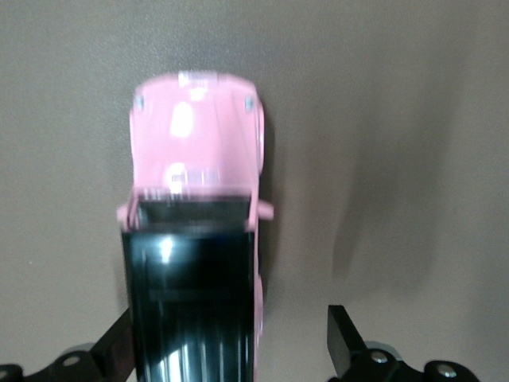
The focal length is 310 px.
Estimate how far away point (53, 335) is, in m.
0.16
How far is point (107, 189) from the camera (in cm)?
14.7
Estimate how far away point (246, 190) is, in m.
0.13
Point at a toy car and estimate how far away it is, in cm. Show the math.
Position in the image: (189, 216)
Edges: (122, 226), (258, 226)
Size in the image = 258 - 122 = 136 px
Actual size ≈ 4.7 cm
Depth = focal length * actual size / size in the image = 310 * 4.7 / 136 = 10.7 cm
